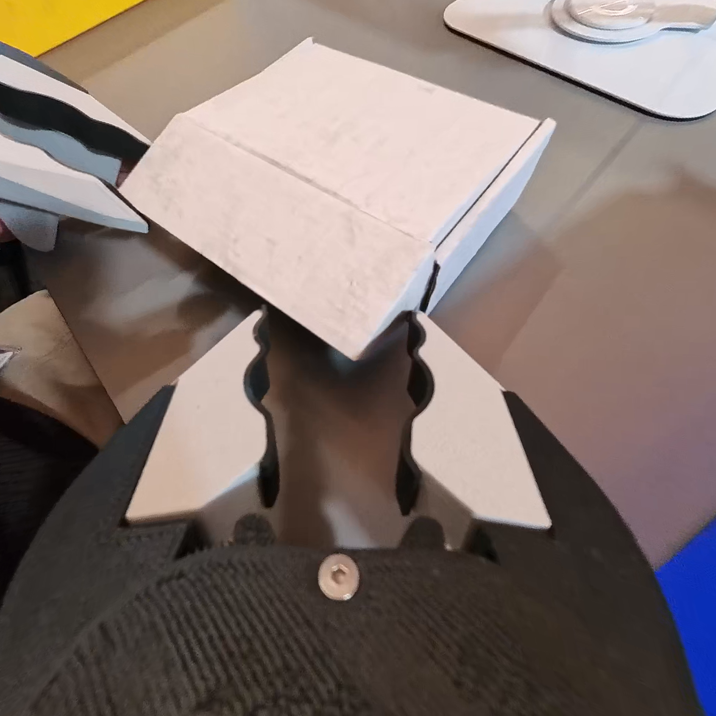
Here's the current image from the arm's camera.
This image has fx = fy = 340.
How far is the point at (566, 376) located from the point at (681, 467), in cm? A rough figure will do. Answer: about 6 centimetres
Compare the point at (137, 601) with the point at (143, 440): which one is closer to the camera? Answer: the point at (137, 601)
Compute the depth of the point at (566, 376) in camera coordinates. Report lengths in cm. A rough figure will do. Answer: about 17 centimetres
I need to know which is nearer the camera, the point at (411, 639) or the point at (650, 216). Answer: the point at (411, 639)
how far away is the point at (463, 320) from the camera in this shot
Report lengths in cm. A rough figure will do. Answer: about 19 centimetres
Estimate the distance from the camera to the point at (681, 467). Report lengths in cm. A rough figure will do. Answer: about 16 centimetres
